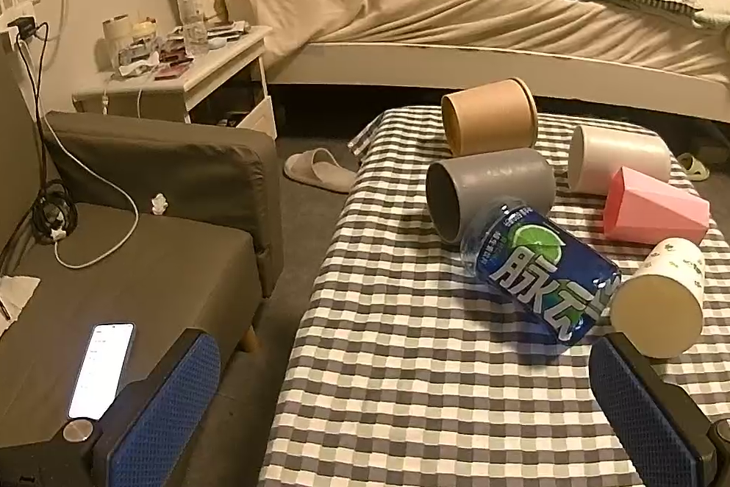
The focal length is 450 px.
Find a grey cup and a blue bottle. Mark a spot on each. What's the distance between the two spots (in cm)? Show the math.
Grey cup: pixel (462, 185), depth ≈ 35.9 cm
Blue bottle: pixel (512, 249), depth ≈ 30.7 cm
Gap in the image plane ≈ 5.4 cm
Depth gap = 35.9 - 30.7 = 5.2 cm
Distance = √(gap in the image plane² + depth gap²) = √(5.4² + 5.2²) = 7.5 cm
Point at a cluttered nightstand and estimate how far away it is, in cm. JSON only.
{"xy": [226, 69], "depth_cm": 107.9}
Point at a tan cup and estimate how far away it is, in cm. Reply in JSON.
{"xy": [495, 115], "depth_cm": 47.2}
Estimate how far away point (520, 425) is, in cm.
25.8
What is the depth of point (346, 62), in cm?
135.8
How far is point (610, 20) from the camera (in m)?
1.178
